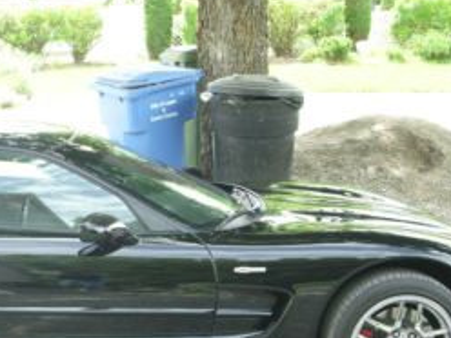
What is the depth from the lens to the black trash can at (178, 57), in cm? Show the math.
Opposite edges: (158, 57), (198, 57)
True span across the view ≈ 36.6 cm
Span in pixels = 198 − 158 = 40 px
Focal length ≈ 1110 px
Depth = focal length × true span ÷ span in pixels = 1110 × 36.6 ÷ 40 = 1015.6 cm
